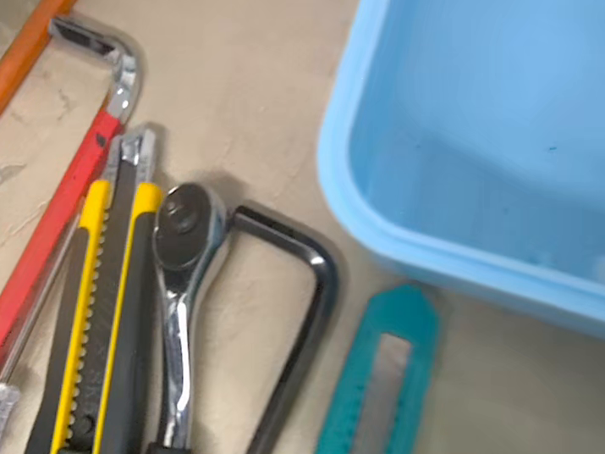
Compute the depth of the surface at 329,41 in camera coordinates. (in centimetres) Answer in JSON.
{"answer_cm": 22.5}
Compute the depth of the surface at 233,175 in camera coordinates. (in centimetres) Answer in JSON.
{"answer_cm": 21.7}
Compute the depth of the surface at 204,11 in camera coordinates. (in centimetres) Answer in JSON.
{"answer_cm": 23.2}
